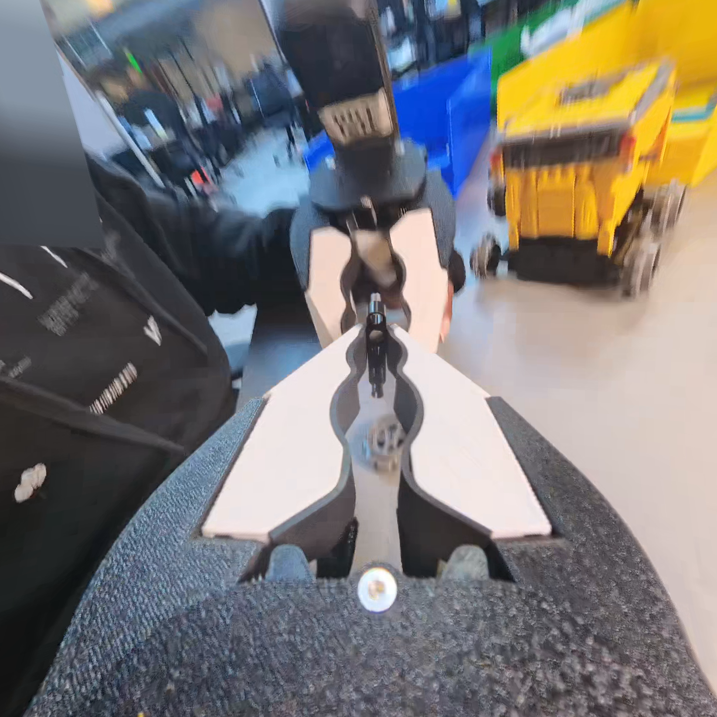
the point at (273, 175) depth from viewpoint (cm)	444.2
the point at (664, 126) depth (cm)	23.3
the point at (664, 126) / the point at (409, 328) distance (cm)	24.6
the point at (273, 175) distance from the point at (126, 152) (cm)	192.3
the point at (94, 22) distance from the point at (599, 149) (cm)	656.1
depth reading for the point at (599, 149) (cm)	20.1
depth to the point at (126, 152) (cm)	279.7
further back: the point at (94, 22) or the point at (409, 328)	point at (94, 22)
